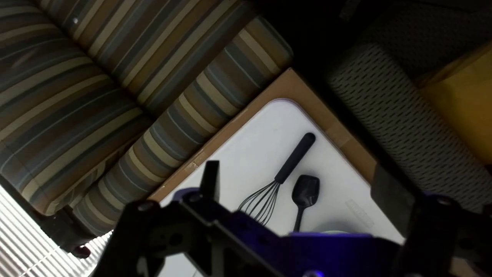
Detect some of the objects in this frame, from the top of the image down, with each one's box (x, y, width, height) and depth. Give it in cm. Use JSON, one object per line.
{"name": "striped armchair", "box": [0, 0, 293, 238], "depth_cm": 76.5}
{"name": "gray patterned chair", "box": [326, 1, 166, 211], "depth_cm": 62.9}
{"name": "yellow cushion", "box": [418, 43, 74, 121], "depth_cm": 60.0}
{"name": "black whisk", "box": [238, 133, 78, 92], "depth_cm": 64.2}
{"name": "black spatula", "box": [292, 175, 28, 57], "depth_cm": 57.2}

